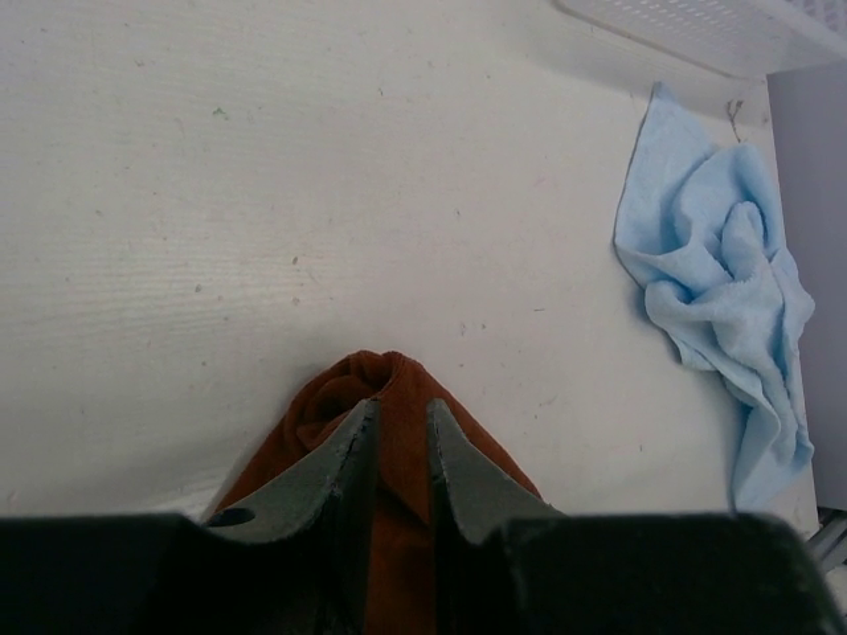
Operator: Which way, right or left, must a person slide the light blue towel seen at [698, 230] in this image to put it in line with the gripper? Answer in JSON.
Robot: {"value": "left"}
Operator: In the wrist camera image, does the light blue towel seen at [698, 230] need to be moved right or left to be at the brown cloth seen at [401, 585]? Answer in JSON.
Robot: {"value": "left"}
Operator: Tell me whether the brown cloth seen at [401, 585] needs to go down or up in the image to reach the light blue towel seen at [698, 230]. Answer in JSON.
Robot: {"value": "up"}
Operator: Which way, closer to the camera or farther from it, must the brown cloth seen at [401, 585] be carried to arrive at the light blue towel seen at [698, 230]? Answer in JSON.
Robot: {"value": "farther"}
